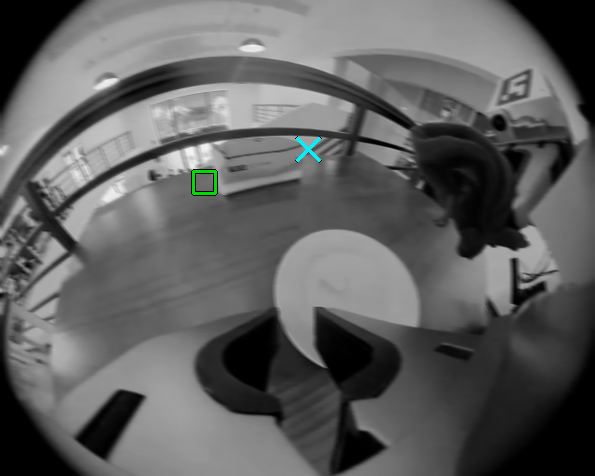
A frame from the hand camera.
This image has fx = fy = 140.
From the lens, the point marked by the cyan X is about 2.077m away.
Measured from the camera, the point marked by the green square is 0.245m away.
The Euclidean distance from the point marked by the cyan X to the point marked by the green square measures 2.332m.
